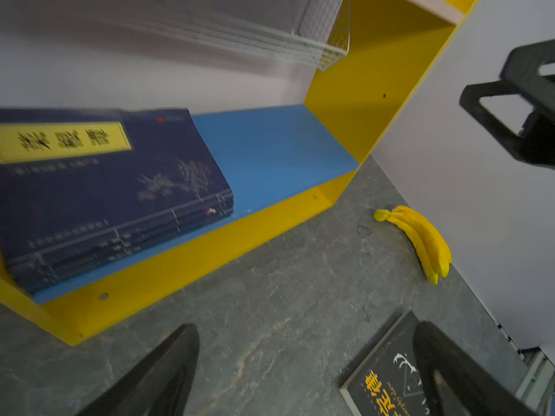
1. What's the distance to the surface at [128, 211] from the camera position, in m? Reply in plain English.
In camera coordinates, the surface at [128, 211] has a depth of 0.236 metres.
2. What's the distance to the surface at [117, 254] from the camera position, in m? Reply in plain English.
In camera coordinates, the surface at [117, 254] has a depth of 0.234 metres.
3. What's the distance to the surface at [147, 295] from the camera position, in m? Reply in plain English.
In camera coordinates, the surface at [147, 295] has a depth of 0.358 metres.
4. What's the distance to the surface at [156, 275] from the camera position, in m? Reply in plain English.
In camera coordinates, the surface at [156, 275] has a depth of 0.376 metres.
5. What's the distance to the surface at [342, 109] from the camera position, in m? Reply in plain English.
In camera coordinates, the surface at [342, 109] has a depth of 0.475 metres.
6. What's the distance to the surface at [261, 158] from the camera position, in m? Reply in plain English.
In camera coordinates, the surface at [261, 158] has a depth of 0.397 metres.
